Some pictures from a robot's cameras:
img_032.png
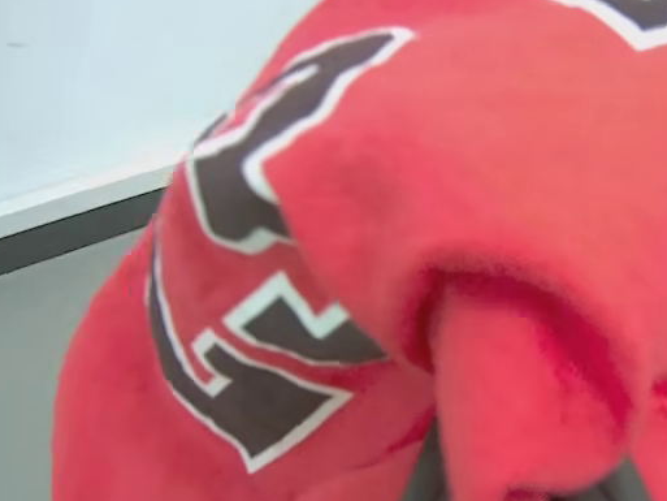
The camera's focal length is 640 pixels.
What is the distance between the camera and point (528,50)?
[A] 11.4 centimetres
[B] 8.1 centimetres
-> B
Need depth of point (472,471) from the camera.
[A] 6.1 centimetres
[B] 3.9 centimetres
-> A
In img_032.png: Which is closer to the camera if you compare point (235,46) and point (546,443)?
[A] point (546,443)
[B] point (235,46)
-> A
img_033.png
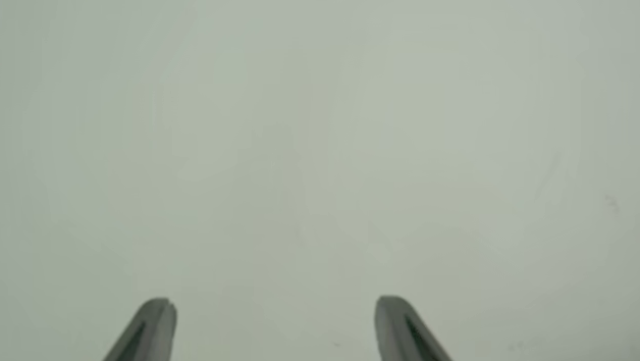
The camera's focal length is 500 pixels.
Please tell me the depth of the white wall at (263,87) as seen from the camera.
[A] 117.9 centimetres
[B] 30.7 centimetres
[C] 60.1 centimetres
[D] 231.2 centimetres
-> C
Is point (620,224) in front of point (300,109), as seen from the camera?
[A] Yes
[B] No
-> B
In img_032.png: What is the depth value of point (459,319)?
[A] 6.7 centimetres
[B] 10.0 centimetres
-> A
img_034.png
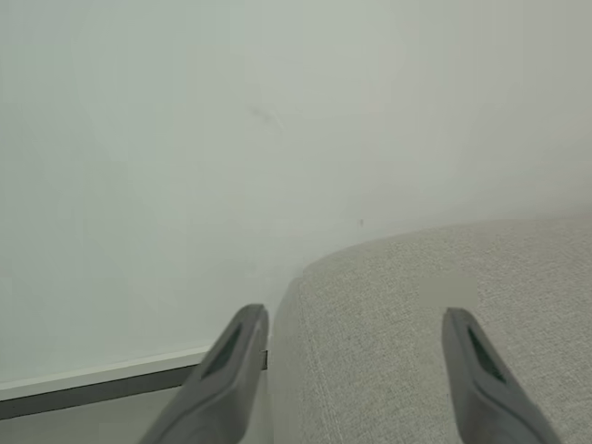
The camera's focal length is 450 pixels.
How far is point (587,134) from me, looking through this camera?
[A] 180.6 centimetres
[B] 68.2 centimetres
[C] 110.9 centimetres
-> B
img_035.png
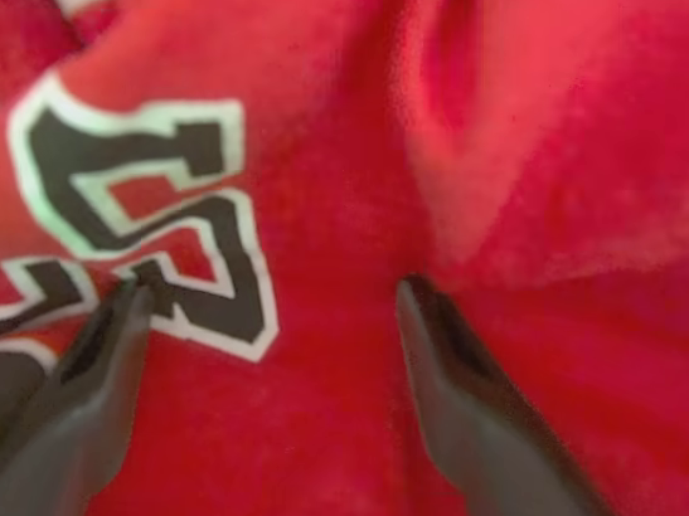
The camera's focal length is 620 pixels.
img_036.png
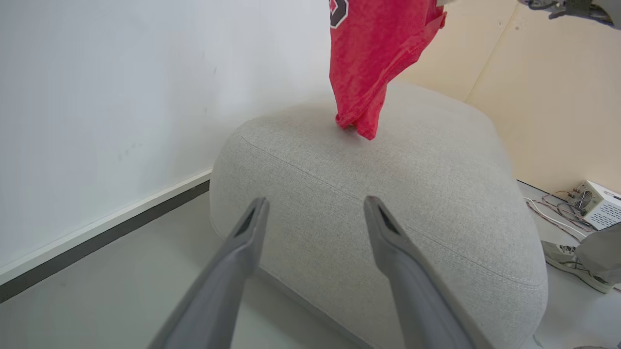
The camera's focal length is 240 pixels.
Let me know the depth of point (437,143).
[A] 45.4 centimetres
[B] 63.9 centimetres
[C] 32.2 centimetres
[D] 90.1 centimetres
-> A
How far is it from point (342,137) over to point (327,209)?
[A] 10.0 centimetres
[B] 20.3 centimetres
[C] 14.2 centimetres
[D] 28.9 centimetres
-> C
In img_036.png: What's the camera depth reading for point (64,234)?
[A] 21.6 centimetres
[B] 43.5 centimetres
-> B
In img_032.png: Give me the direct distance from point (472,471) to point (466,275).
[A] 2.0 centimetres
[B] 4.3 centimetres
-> A
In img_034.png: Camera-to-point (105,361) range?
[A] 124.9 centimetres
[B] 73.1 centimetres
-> B
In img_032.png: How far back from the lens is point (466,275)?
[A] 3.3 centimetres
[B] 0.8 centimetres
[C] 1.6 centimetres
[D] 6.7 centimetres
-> D
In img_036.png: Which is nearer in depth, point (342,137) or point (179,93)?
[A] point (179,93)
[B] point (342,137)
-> B
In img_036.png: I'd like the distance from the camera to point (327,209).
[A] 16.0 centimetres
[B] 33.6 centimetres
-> B
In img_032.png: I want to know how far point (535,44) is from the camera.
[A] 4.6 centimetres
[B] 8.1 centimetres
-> B
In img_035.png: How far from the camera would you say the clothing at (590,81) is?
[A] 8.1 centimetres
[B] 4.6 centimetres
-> A
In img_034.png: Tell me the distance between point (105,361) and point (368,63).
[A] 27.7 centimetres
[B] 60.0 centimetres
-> B
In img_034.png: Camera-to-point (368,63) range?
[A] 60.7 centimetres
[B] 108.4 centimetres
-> A
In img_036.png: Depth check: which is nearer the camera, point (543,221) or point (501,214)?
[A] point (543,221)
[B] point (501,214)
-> B
